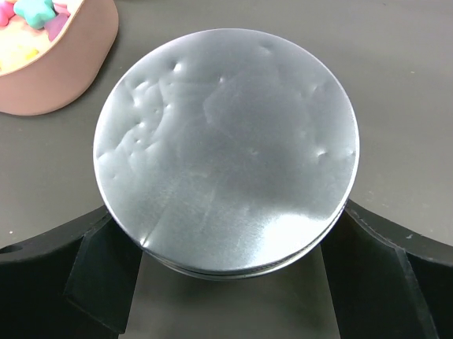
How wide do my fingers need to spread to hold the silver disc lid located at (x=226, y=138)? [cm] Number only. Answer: 7.8
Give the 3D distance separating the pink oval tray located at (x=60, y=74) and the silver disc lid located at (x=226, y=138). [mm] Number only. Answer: 113
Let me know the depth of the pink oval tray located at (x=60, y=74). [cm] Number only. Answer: 15.6
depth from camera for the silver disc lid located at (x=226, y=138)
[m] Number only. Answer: 0.091
